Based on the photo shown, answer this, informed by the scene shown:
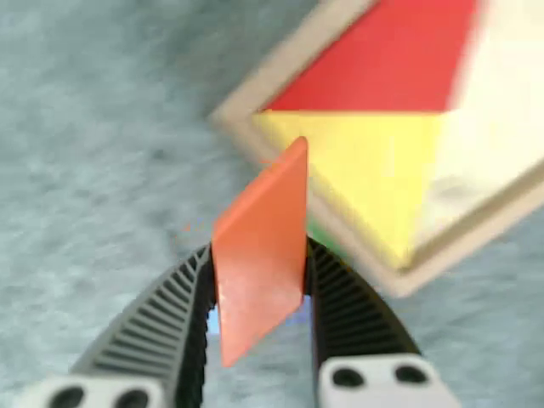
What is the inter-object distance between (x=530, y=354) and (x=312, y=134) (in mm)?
196

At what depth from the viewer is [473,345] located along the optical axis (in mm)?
214

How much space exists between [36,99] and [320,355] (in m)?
0.14

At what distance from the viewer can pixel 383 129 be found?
0.469ft

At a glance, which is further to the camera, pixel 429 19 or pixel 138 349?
pixel 429 19

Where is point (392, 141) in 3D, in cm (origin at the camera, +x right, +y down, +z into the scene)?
(4.8, -2.2, 14.5)

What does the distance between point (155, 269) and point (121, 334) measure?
9.8 cm

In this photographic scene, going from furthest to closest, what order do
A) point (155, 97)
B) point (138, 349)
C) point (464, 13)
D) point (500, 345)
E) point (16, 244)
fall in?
point (500, 345), point (16, 244), point (155, 97), point (464, 13), point (138, 349)

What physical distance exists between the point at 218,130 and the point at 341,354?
9.8 cm

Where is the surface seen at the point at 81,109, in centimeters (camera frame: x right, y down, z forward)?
(-7.0, -3.5, 14.9)

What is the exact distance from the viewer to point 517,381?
238mm

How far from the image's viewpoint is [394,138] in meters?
0.14

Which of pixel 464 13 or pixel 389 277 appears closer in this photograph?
pixel 464 13

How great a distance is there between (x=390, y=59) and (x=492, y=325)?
15.8 centimetres

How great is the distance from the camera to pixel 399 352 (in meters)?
0.08

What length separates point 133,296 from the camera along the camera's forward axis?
18.8cm

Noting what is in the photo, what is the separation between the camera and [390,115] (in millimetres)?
140

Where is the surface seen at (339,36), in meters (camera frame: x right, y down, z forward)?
(0.025, -0.054, 0.127)

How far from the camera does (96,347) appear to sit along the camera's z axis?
8.2 centimetres

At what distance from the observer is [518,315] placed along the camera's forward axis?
0.670ft

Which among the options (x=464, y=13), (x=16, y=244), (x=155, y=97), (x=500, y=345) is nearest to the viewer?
(x=464, y=13)

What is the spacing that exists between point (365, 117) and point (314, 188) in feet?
0.11
